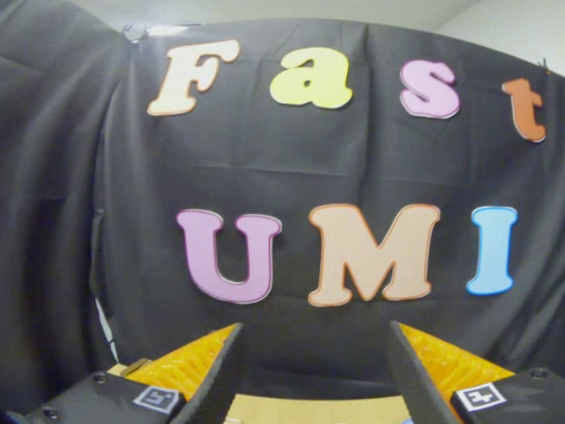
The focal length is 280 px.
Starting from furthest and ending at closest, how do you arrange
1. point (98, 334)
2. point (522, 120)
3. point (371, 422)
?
point (98, 334)
point (522, 120)
point (371, 422)

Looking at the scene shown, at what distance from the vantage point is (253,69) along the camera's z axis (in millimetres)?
779

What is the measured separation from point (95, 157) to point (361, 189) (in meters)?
0.923

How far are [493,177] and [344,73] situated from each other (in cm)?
56.0

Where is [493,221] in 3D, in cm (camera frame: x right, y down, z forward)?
(59.2, 2.8, 64.2)

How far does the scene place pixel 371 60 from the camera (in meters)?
0.717

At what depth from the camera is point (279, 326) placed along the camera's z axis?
2.520 ft

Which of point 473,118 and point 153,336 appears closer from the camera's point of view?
point 473,118

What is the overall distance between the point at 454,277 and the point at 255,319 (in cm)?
59.3

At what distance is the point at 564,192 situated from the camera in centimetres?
56.0

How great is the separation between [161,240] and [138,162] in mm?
301

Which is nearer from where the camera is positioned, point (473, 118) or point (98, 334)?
point (473, 118)

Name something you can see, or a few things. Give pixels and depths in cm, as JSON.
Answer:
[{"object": "table", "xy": [371, 418], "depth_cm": 49.8}]

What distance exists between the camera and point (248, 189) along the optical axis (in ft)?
2.538

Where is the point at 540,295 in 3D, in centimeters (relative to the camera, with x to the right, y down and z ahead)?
(80.9, 31.1, 58.4)

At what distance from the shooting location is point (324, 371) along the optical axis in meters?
0.743

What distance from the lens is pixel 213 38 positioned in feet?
2.658

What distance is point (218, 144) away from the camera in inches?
31.16
